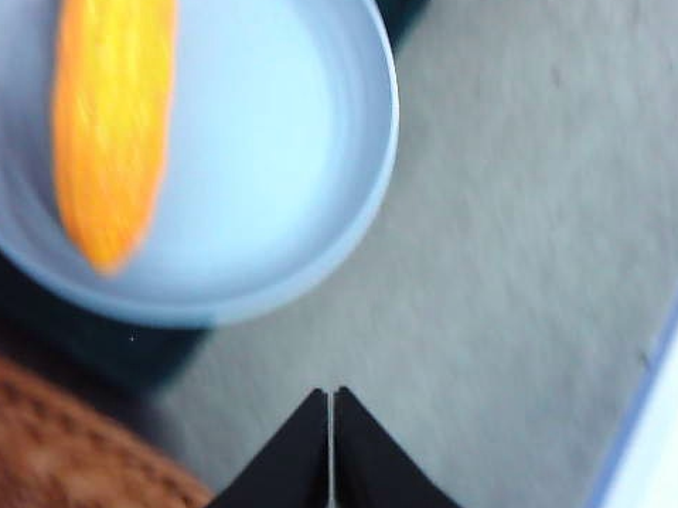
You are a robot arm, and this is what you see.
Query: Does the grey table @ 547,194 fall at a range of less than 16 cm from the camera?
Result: Nope
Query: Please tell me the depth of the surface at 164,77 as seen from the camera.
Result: Around 28.4 cm.
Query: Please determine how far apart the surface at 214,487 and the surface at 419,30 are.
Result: The distance is about 26.0 cm.
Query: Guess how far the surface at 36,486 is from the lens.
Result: It's roughly 26.8 cm from the lens.
